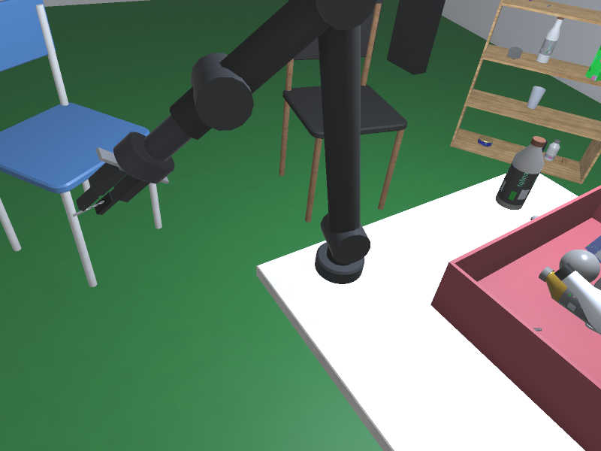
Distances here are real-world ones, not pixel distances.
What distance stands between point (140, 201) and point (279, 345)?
0.985 m

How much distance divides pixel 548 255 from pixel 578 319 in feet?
0.594

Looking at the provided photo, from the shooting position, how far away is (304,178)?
233.0cm

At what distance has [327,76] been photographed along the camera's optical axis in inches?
25.41

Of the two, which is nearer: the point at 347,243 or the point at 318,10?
the point at 318,10

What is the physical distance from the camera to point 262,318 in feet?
5.354

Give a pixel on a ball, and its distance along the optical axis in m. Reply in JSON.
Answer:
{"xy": [582, 263], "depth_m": 0.832}

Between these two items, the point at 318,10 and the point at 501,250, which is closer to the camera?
the point at 318,10

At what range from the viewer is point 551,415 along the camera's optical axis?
2.400ft

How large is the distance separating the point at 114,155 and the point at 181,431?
3.153 ft

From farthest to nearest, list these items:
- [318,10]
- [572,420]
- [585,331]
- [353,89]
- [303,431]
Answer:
[303,431] > [585,331] > [572,420] > [353,89] > [318,10]

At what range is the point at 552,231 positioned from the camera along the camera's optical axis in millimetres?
1044

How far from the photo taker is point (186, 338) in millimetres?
1538

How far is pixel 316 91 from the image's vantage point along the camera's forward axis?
6.745 ft

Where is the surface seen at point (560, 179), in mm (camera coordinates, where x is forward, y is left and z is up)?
(2555, -1465, 261)

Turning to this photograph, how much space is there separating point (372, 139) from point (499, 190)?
1591mm

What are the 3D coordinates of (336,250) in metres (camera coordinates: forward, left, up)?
(0.854, -0.067, -0.047)

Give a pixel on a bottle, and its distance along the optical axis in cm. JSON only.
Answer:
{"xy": [521, 175], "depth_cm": 110.6}

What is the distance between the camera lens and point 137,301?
163.9 cm
